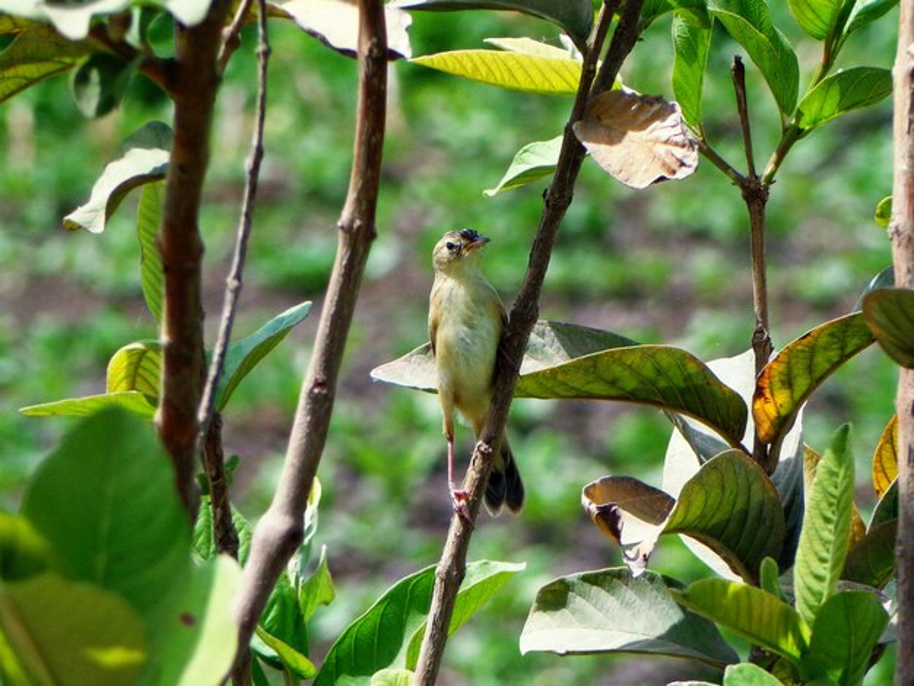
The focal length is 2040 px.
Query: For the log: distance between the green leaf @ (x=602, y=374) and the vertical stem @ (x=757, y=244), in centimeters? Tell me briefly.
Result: Looks like 7.8cm.
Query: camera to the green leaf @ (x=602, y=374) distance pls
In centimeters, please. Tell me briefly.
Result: I'd estimate 70.6cm.
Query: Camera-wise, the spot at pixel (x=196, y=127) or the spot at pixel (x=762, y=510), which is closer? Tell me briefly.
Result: the spot at pixel (x=196, y=127)
